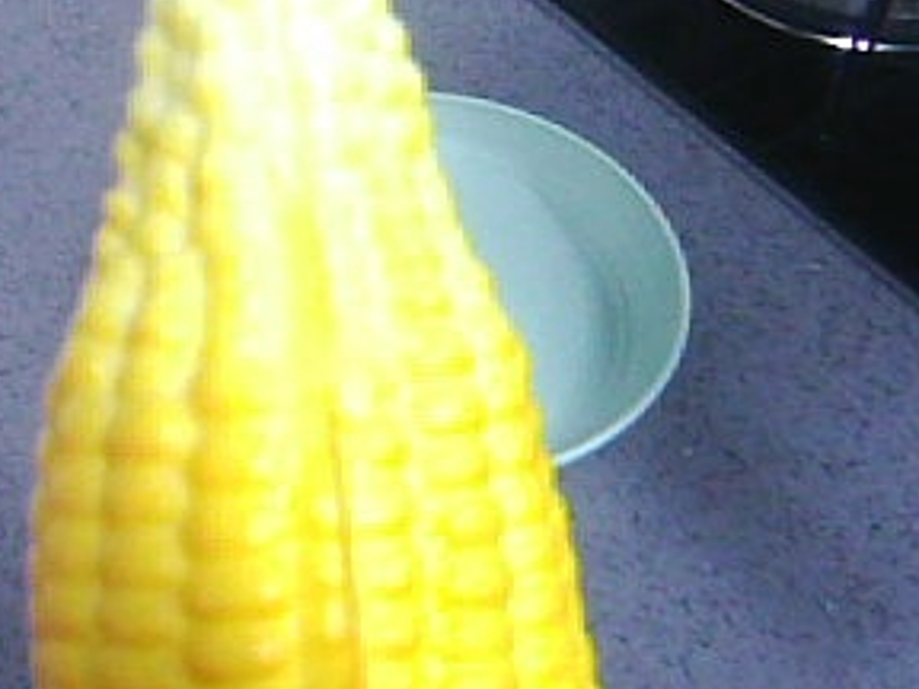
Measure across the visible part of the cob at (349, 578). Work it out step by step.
Real size ≈ 3.8 cm
Edge pixels: (34, 584), (580, 575)
Apparent size = √((580 - 34)² + (584 - 575)²) = 546 px
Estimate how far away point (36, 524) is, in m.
0.108
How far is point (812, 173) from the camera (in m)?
0.660
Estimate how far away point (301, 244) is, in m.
0.101
